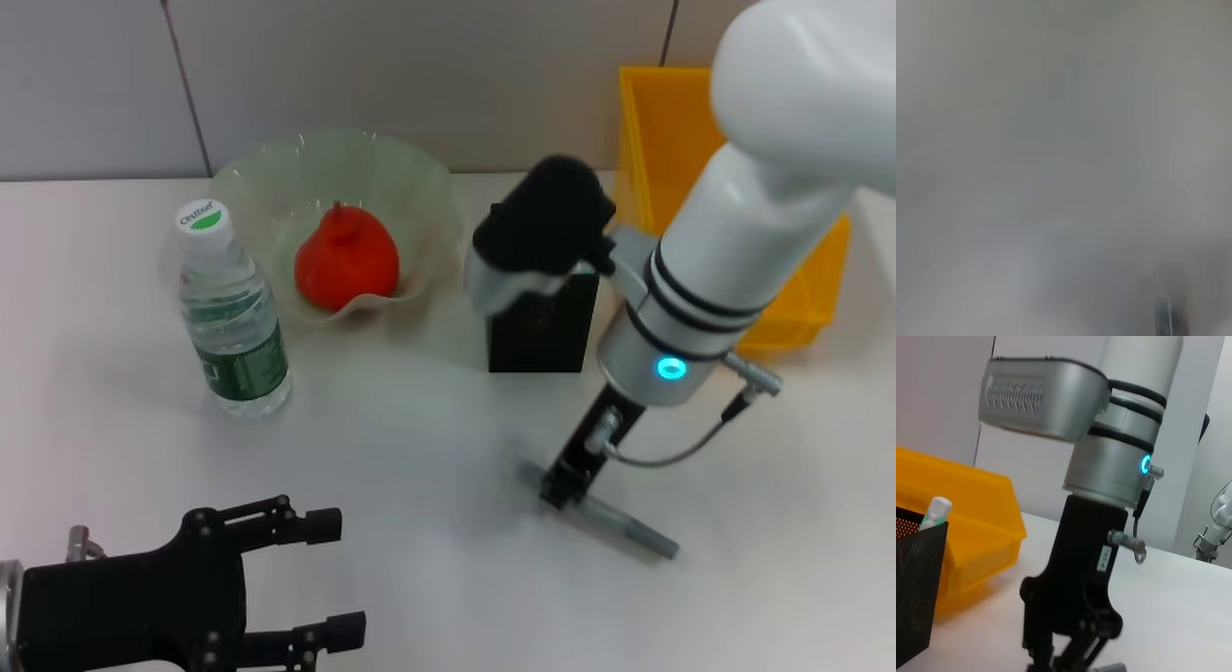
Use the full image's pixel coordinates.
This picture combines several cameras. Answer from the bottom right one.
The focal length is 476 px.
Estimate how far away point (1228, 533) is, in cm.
193.4
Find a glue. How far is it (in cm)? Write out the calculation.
Location: (934, 511)
Opposite edges: (931, 526), (944, 497)
Apparent size = sqrt((944 - 931)^2 + (526 - 497)^2) = 32 px
Physical size ≈ 2.4 cm
Distance from the camera = focal length * physical size / apparent size = 476 * 2.4 / 32 = 35.7 cm
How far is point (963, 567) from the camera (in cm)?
43.4
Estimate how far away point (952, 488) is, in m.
0.56
